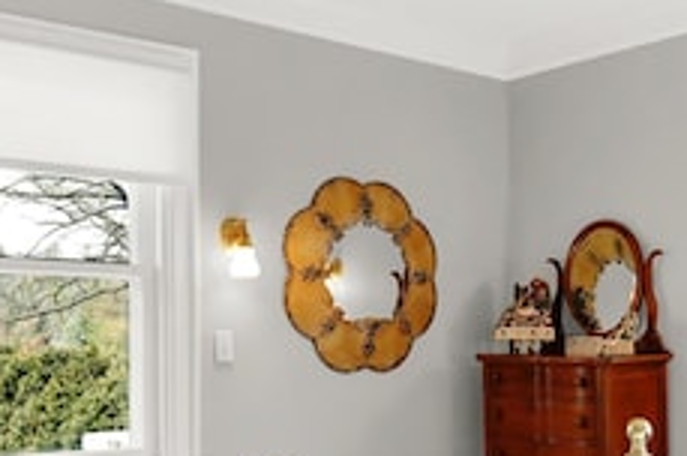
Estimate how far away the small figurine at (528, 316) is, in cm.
471.5
